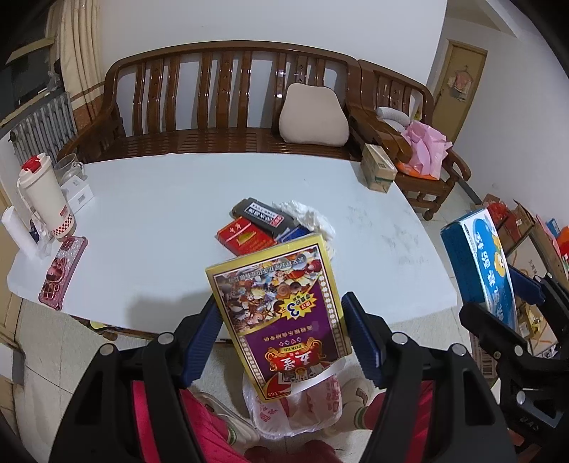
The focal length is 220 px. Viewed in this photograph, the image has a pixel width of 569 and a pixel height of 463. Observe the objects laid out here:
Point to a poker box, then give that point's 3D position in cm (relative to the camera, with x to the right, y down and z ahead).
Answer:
(281, 313), at (-0.1, 3.5, 9.9)

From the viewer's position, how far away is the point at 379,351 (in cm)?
6.9

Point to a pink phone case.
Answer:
(62, 272)

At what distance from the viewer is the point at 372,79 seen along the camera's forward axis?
104.9 cm

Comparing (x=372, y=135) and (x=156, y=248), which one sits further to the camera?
(x=372, y=135)

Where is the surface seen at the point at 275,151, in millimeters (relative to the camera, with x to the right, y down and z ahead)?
(-41, -451, 1051)

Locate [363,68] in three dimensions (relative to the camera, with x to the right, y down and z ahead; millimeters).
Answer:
(520, -1100, 1010)

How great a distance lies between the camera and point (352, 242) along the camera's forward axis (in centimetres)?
40.1

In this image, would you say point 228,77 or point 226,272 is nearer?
point 226,272

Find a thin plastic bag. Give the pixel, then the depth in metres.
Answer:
(302,410), 0.558 metres

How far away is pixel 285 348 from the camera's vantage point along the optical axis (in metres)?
0.099

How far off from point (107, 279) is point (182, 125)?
128.1cm

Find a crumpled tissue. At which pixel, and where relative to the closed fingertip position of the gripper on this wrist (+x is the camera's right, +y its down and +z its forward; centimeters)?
(309, 217), offset (4.6, -7.2, 23.7)

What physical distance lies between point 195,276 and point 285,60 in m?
1.351

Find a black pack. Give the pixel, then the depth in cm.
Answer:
(261, 216), 38.0 cm

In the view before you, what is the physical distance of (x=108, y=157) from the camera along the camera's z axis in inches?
37.47

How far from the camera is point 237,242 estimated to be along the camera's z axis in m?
0.340

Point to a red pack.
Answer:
(244, 237)

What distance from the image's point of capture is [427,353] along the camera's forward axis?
2.60 inches

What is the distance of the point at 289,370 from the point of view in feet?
0.330

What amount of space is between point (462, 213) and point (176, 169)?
228.1cm

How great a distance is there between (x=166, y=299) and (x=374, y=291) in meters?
0.330

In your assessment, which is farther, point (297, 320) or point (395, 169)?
point (395, 169)
